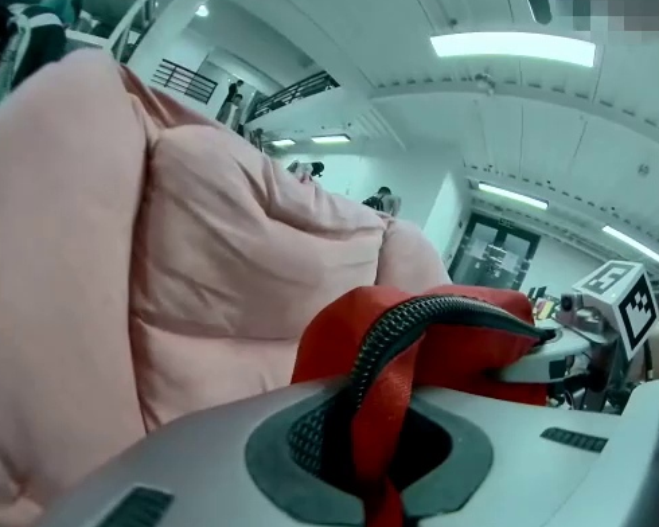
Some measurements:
Distance (the spot at x=514, y=217, the spot at x=252, y=196) (inches) ... 218.3
Distance (the spot at x=218, y=274, the spot at x=366, y=233) (inches) ... 9.6
Distance (the spot at x=221, y=160, the spot at x=405, y=136) (inches) ... 159.6
the spot at x=252, y=196/the spot at x=366, y=233 closer to camera ... spot at x=252, y=196
farther-by the spot at x=405, y=136 vs the spot at x=218, y=274 (inches) ... 120.5
larger camera distance the spot at x=182, y=305 or the spot at x=514, y=217 ... spot at x=514, y=217
camera range to the spot at x=221, y=160 (inches) ... 7.7
